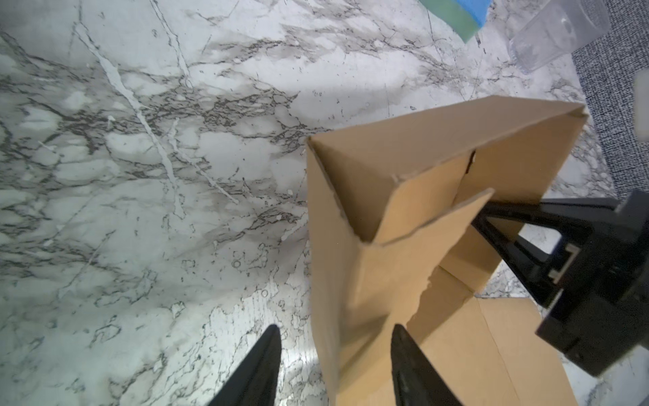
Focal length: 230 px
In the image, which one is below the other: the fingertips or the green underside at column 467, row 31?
the fingertips
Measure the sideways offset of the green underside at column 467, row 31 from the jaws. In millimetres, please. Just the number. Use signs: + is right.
199
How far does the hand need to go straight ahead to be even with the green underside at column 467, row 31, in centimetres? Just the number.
34.0
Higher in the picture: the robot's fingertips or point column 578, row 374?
the robot's fingertips
